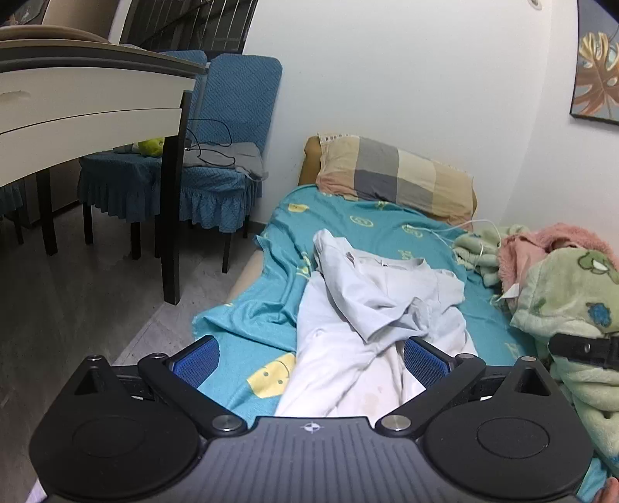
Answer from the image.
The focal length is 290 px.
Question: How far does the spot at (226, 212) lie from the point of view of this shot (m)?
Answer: 1.029

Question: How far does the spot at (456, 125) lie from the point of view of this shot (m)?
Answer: 1.145

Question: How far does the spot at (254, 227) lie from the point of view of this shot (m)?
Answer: 1.493

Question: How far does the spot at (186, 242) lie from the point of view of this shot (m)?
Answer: 1.276

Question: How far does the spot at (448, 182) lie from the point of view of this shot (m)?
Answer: 1.102

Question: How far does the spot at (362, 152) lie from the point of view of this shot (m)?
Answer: 1.087

